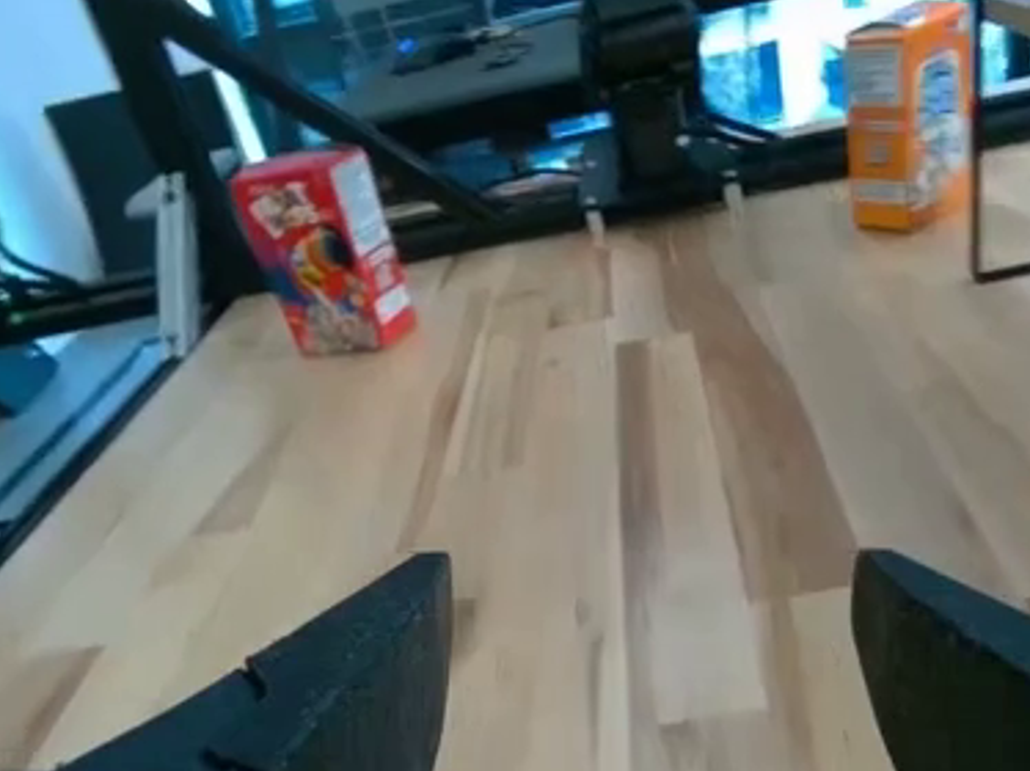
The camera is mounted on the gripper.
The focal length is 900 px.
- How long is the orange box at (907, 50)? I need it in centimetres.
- Approx. 13.1 cm
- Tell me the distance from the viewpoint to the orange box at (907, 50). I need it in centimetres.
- Approx. 51.7 cm
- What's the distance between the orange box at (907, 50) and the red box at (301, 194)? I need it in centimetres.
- Approx. 37.0 cm
